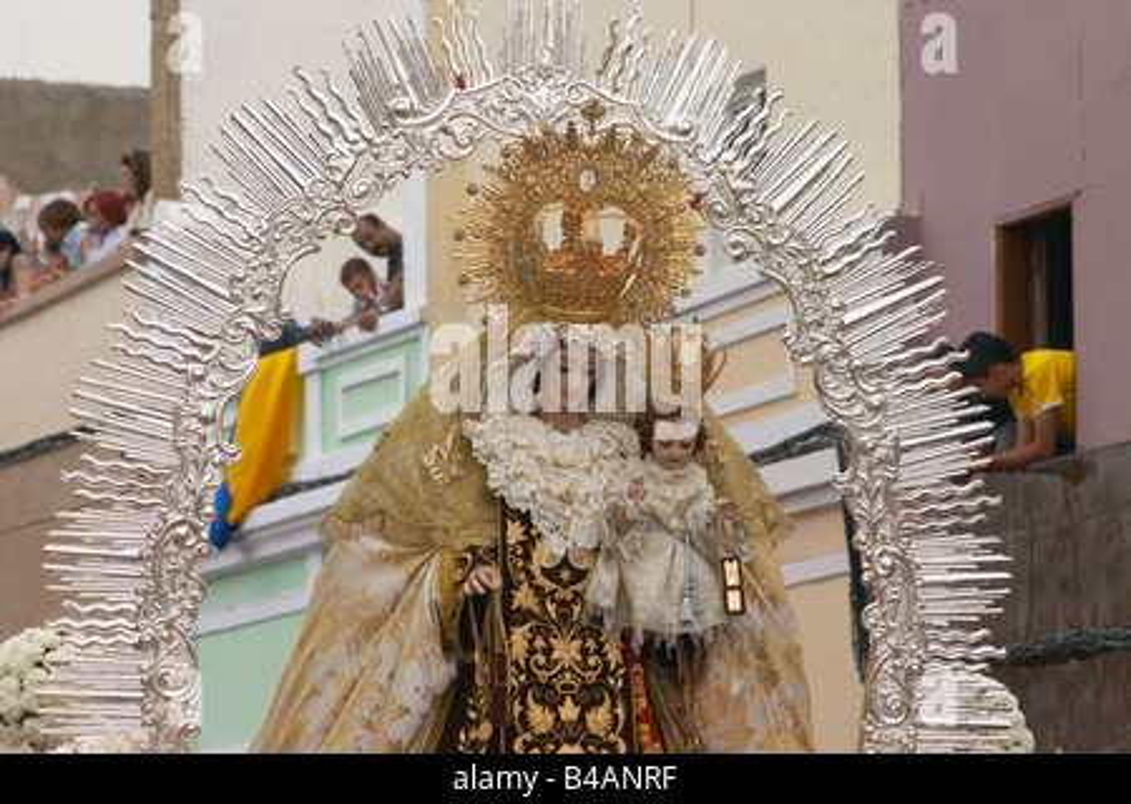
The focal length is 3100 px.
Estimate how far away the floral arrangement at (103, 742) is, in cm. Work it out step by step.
Endpoints: (54, 747), (144, 747)
Real size ≈ 20.7 cm
Apparent size = 144 - 54 = 90 px
Distance = focal length · real size / apparent size = 3100 · 20.7 / 90 = 713.0 cm
